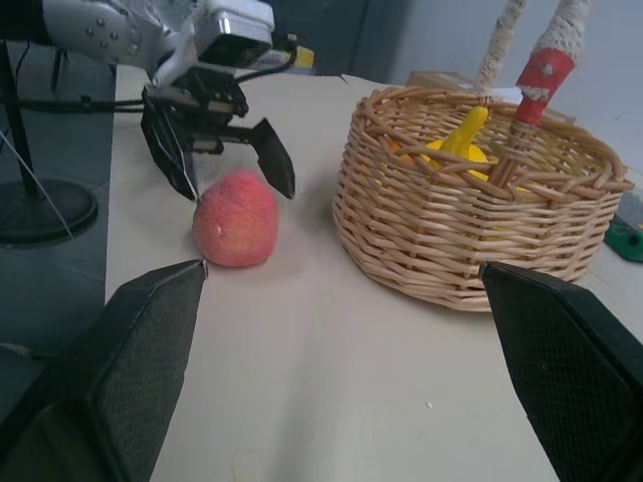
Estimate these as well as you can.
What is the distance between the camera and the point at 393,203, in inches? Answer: 10.0 in
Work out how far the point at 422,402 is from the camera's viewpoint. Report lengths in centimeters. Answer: 21.5 cm
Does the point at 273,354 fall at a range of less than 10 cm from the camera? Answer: no
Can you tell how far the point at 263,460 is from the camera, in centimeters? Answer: 17.8 cm
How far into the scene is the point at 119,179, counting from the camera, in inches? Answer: 13.5 in
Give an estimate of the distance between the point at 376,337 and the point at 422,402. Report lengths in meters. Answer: 0.048 m
